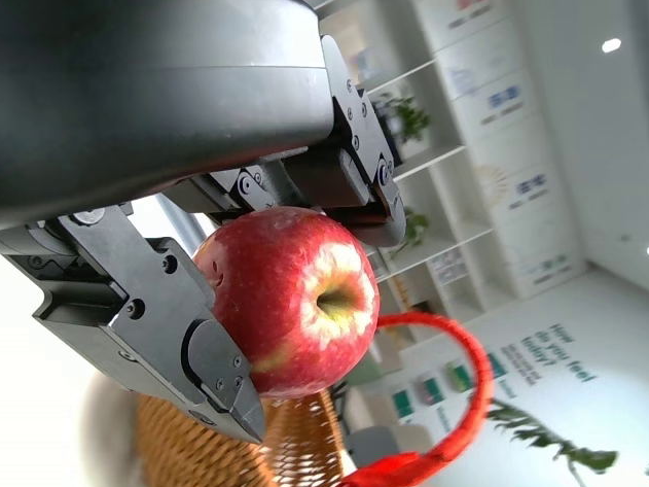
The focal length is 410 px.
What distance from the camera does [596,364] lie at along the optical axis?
289.5 centimetres

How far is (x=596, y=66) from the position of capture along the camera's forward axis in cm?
262.9

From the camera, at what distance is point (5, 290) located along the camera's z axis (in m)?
0.205

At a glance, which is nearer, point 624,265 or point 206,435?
point 206,435

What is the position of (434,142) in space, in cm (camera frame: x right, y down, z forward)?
(102.2, -93.8, 377.0)

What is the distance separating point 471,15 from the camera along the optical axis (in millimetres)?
3104

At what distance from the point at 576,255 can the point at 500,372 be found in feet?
4.606

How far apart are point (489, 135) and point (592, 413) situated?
2.201m

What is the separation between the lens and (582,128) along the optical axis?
9.887 feet

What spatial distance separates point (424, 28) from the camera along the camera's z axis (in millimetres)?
3130

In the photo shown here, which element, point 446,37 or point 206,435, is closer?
point 206,435

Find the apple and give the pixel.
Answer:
(294, 302)

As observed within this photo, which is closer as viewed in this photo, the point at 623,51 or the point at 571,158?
the point at 623,51

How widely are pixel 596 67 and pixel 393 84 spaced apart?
1.472m

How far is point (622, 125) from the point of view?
8.628 ft

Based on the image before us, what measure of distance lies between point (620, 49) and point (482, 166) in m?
1.266

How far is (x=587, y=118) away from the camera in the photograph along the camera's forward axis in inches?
114.56

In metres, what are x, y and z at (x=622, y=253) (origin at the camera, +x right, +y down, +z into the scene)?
(2.424, 0.083, 3.244)
